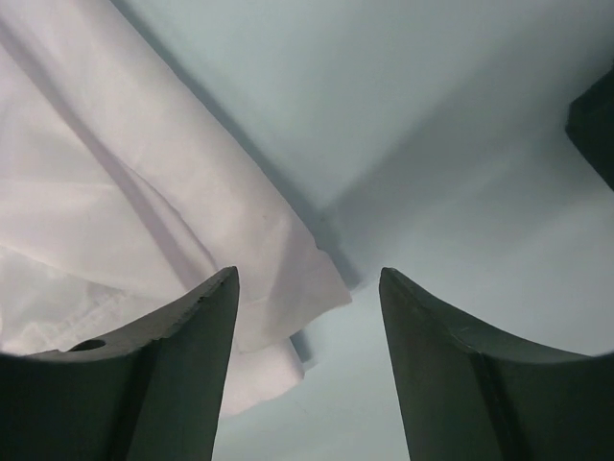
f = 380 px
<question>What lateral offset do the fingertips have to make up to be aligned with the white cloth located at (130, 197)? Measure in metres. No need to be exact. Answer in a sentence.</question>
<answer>The sideways correction needed to align the end effector with the white cloth located at (130, 197) is 0.10 m to the left.</answer>
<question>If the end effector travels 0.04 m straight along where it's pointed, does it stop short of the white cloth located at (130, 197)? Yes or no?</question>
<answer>yes</answer>
